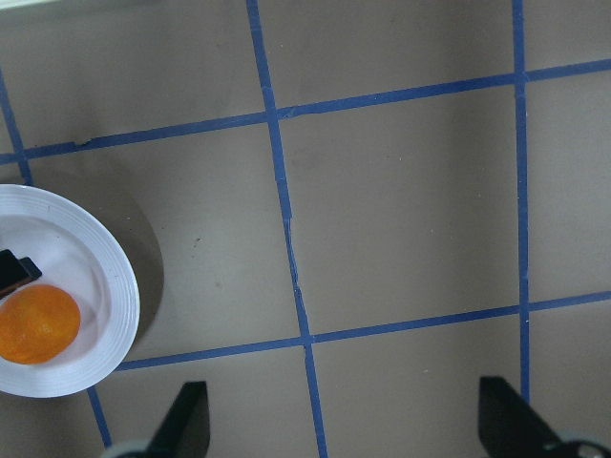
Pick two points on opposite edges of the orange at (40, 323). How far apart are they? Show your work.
Actual size ≈ 7.2 cm
Edge pixels: (40, 284), (40, 362)
Size in the image = 362 - 284 = 78 px
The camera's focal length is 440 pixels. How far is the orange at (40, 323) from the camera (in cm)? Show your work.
Depth = focal length · actual size / size in the image = 440 · 7.2 / 78 = 40.6 cm
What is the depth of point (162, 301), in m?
0.468
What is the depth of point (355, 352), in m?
0.490
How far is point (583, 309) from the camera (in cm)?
48.3
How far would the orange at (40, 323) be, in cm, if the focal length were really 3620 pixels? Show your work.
Depth = focal length · actual size / size in the image = 3620 · 7.2 / 78 = 334.2 cm
